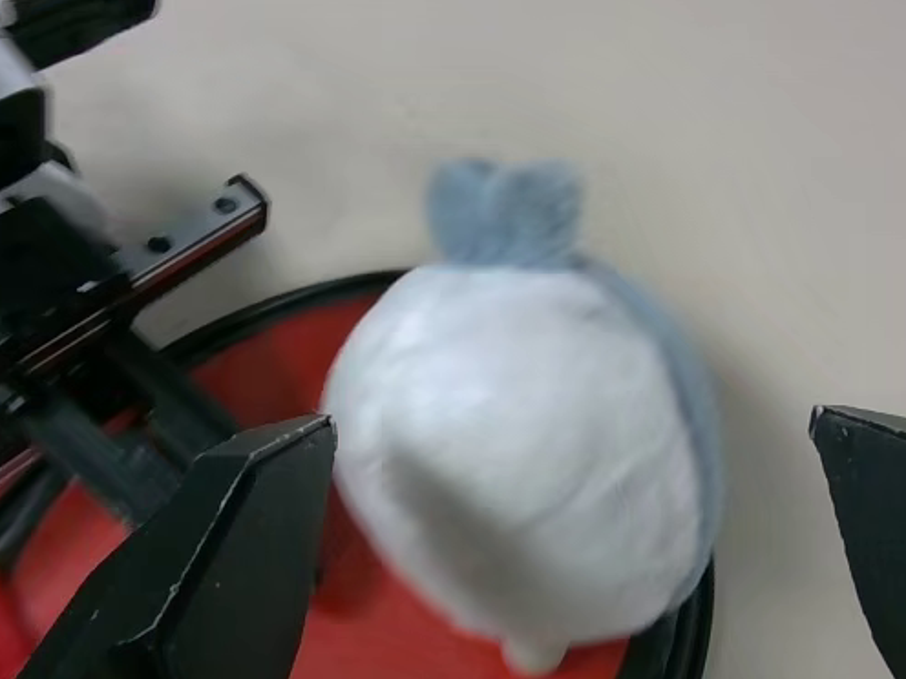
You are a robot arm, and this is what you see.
Question: For grasp planning: is the width of the small fluffy grey-white rounded charm less than 4 in?
(a) Yes
(b) No
Answer: a

Question: Is the small fluffy grey-white rounded charm down or up from the pale-blue fluffy cloth near x=495, y=216, going by the image?
(a) up
(b) down
Answer: b

